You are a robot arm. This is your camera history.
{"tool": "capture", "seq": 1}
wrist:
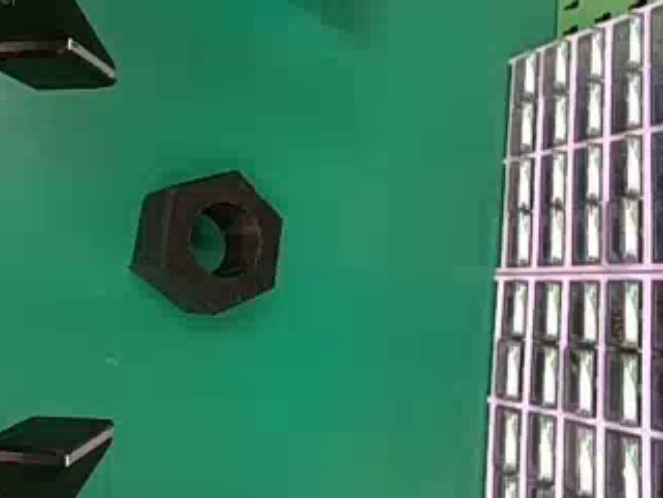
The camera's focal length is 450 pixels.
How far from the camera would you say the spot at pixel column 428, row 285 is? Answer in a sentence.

Its depth is about 51.6 centimeters.

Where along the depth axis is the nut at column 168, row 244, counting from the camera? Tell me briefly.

26.6 centimeters or so.

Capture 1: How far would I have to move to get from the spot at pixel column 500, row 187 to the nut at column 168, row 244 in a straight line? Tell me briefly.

Approximately 50.7 centimeters.

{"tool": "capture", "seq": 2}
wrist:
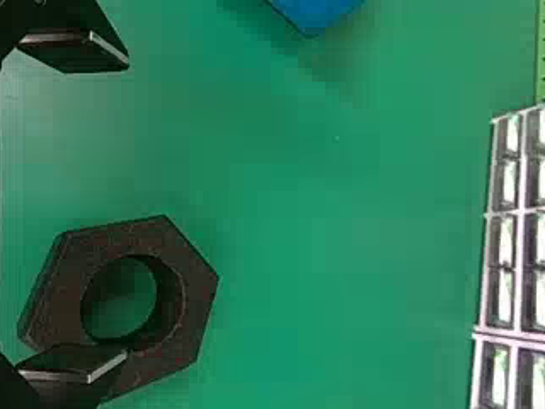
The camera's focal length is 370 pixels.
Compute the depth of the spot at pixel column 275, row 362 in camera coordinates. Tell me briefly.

Somewhere near 29.5 centimeters.

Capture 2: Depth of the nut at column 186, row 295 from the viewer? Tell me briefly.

21.0 centimeters from the camera.

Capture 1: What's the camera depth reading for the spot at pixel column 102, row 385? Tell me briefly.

Roughly 28.5 centimeters from the viewpoint.

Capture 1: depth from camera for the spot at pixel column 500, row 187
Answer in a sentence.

The depth is 63.6 centimeters.

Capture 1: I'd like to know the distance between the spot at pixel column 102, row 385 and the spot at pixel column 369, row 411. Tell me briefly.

25.7 centimeters

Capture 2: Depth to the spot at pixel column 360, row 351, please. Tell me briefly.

34.7 centimeters.

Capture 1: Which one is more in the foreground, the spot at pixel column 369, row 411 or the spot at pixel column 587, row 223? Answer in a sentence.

The spot at pixel column 369, row 411 is the nearer one.

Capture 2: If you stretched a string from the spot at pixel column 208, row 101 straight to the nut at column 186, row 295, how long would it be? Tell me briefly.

About 14.9 centimeters apart.

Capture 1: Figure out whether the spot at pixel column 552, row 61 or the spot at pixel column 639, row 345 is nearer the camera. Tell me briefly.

Should be the spot at pixel column 639, row 345.

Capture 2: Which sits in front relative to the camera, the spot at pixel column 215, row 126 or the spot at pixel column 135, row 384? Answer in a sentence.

The spot at pixel column 135, row 384 is closer.

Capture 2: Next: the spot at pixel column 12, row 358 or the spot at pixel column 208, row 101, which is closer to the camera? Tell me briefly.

The spot at pixel column 12, row 358.

